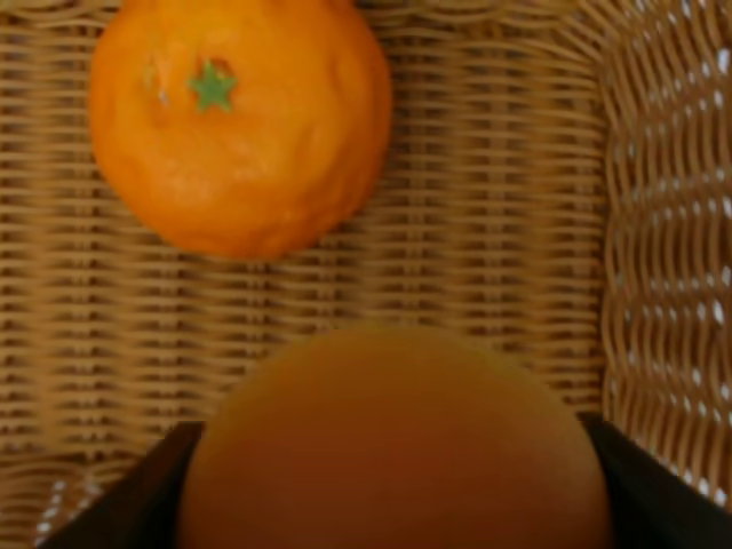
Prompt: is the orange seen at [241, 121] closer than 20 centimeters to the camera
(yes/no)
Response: yes

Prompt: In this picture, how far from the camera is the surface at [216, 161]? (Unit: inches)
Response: 6.2 inches

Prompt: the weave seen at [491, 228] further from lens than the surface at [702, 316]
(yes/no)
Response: yes

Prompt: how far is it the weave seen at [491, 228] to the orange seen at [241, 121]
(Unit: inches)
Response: 3.5 inches

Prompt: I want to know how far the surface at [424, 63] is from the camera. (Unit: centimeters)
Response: 21.2 centimeters

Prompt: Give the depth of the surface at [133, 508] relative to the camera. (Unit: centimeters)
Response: 9.7 centimeters

